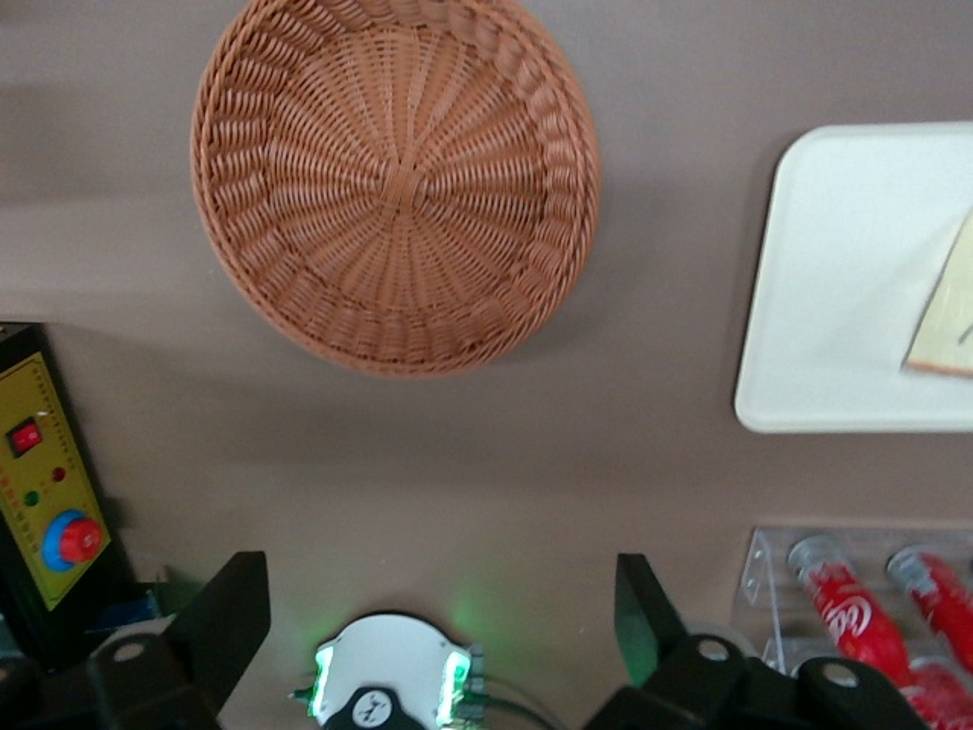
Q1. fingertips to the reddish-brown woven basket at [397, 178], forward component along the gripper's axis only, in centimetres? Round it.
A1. 32

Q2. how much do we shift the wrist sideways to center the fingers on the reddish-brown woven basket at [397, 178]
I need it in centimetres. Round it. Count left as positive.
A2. 6

